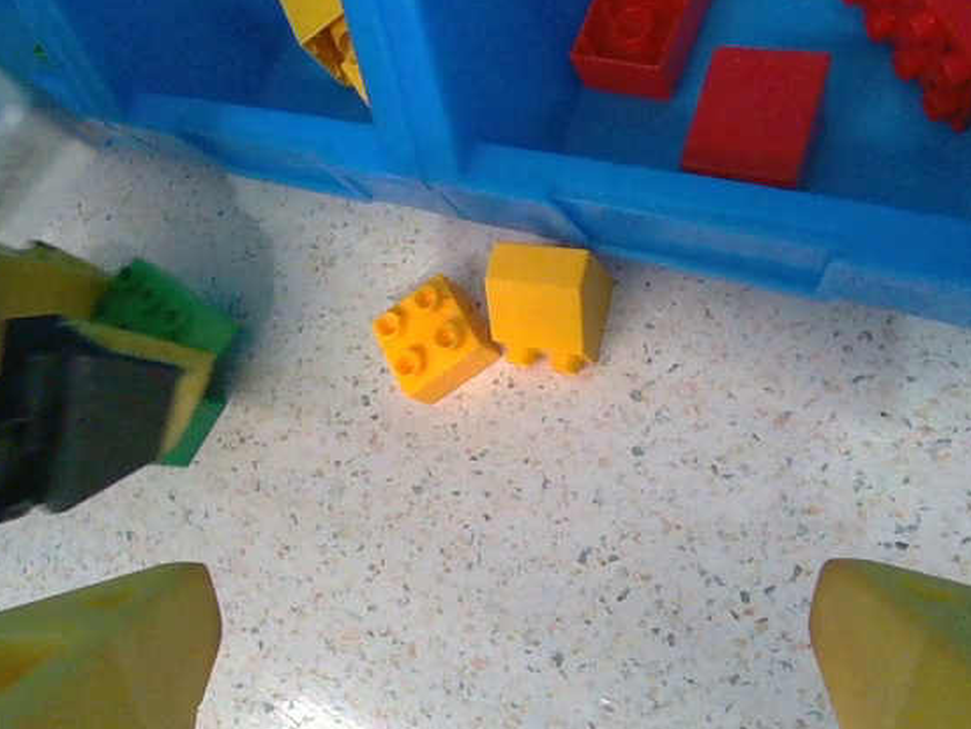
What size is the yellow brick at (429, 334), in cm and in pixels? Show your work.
Actual size ≈ 3.5 cm
Opposite edges: (405, 298), (461, 383)
Size in the image = √((461 − 405)² + (383 − 298)²) = 102 px
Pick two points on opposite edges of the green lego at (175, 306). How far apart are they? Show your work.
Actual size ≈ 4.9 cm
Opposite edges: (109, 288), (231, 322)
Size in the image = √((231 − 109)² + (322 − 288)²) = 127 px
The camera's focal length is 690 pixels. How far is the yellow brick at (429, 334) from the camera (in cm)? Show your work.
Depth = focal length × actual size / size in the image = 690 × 3.5 / 102 = 23.7 cm
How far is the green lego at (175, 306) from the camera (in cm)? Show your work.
Depth = focal length × actual size / size in the image = 690 × 4.9 / 127 = 26.6 cm
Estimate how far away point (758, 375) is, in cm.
20.7
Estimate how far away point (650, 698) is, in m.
0.197
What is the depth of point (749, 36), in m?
0.229
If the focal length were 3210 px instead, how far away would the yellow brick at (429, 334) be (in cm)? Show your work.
Depth = focal length × actual size / size in the image = 3210 × 3.5 / 102 = 110.1 cm
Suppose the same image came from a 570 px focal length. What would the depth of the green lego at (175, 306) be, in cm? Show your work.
Depth = focal length × actual size / size in the image = 570 × 4.9 / 127 = 22.0 cm
